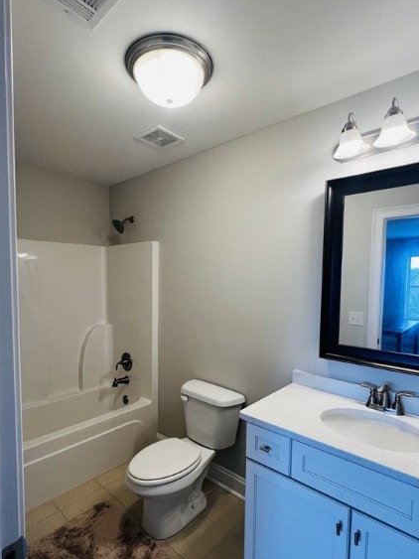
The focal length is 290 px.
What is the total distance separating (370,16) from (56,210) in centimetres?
250

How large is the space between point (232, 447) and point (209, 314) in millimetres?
947

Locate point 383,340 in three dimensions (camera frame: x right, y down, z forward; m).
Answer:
(0.84, 0.30, 1.42)

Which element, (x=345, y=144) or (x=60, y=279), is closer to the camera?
(x=345, y=144)

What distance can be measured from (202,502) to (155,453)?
49 cm

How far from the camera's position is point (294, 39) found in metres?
1.24

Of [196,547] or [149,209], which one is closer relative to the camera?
[196,547]

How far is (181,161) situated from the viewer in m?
2.34

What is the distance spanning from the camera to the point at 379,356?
1.41m

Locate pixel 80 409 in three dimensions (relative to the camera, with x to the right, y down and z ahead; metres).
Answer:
(-1.17, 1.20, 2.59)

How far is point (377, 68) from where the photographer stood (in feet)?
4.53

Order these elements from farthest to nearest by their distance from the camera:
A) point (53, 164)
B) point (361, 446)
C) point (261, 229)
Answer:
point (53, 164) → point (261, 229) → point (361, 446)

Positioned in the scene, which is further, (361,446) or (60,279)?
(60,279)

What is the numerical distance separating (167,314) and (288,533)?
1.63m

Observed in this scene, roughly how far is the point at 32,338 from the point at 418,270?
273 centimetres

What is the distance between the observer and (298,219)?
1723 millimetres

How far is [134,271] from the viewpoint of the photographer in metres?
2.65

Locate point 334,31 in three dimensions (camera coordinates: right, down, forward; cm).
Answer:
(47, -94, 120)

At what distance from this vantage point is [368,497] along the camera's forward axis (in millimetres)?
982

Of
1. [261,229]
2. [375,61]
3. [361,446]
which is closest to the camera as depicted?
[361,446]

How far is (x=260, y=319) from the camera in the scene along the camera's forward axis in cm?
186

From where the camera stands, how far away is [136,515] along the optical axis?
1.77 m

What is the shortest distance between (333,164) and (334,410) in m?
1.26
